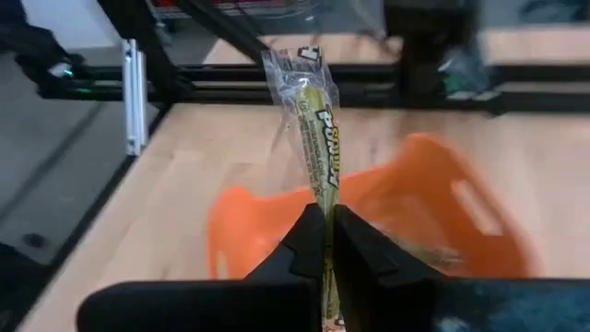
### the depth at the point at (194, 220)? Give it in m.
~0.329 m.

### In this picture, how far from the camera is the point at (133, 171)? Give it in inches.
~15.4 in.

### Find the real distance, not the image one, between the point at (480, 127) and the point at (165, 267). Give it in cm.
~37.8 cm.

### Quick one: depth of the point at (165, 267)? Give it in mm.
~300 mm.

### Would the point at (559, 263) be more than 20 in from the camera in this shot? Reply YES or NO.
NO.

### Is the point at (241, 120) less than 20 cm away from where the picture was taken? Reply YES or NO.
NO.

